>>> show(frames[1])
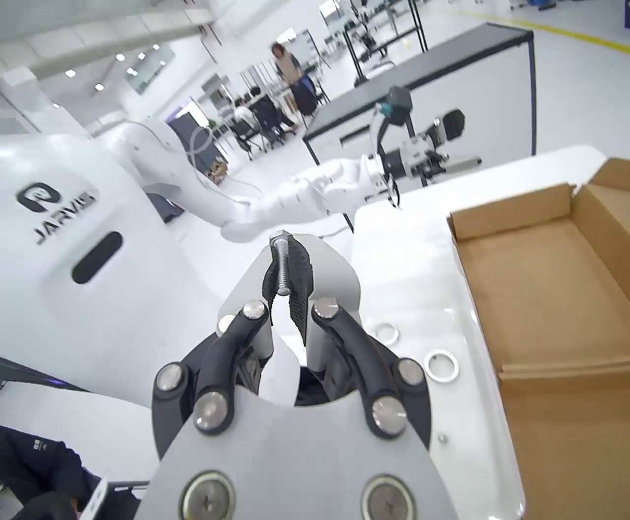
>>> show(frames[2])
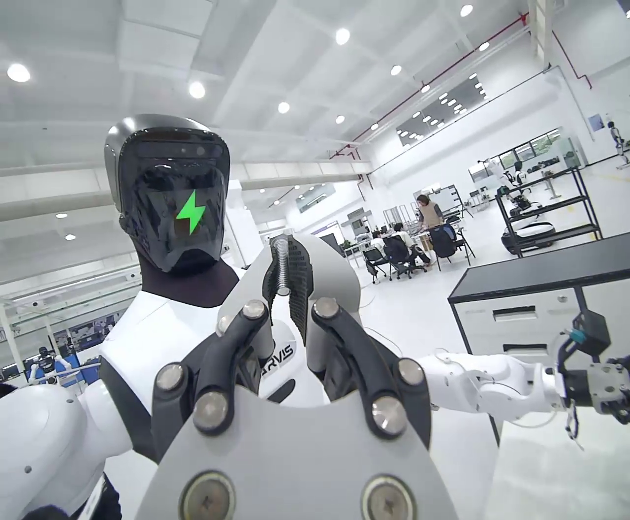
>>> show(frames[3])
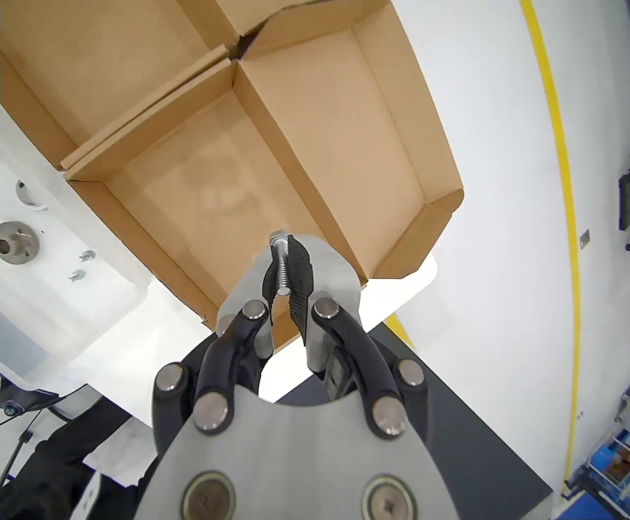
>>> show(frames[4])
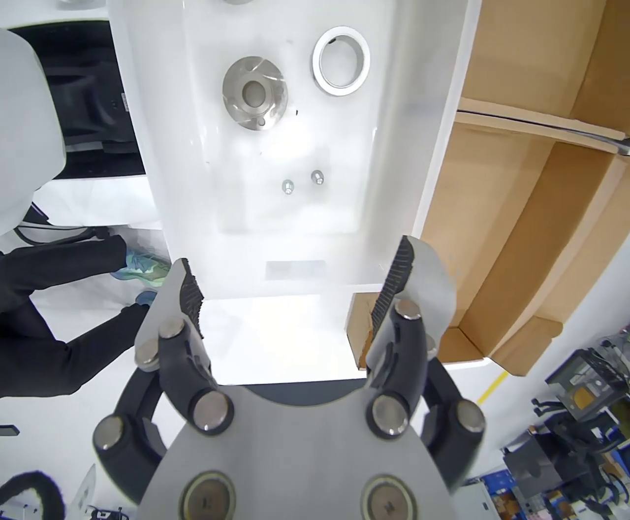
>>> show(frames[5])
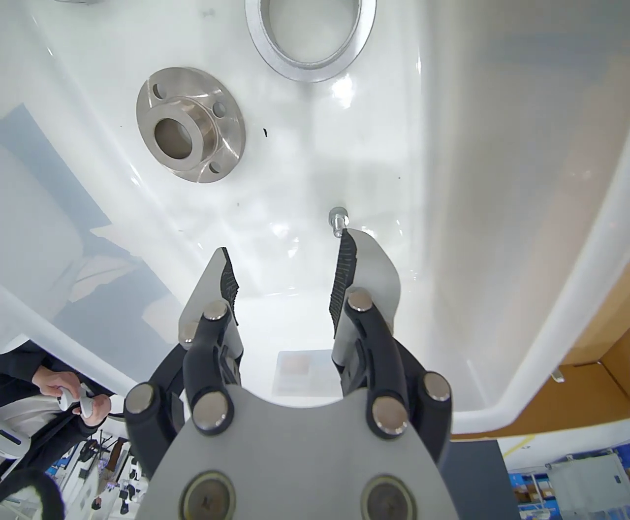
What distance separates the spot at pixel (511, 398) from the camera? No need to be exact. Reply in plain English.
Judging by eye, the spot at pixel (511, 398) is 92 mm from the camera.
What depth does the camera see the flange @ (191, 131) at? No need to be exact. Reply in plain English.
The flange @ (191, 131) sits 105 mm from the camera.
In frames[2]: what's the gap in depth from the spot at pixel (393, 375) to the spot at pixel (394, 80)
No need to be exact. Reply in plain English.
The spot at pixel (394, 80) sits deeper in the scene than the spot at pixel (393, 375), by 4167 mm.
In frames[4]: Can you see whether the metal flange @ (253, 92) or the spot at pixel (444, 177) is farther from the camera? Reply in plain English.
Of the metal flange @ (253, 92) and the spot at pixel (444, 177), the one sitting further away is the spot at pixel (444, 177).
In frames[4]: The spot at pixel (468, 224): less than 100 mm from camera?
no
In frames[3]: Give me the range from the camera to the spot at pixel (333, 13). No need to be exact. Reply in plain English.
Judging by eye, the spot at pixel (333, 13) is 260 mm from the camera.
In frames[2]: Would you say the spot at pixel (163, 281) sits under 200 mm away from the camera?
no
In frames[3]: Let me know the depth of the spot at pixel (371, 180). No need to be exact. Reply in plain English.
The camera is separated from the spot at pixel (371, 180) by 344 mm.
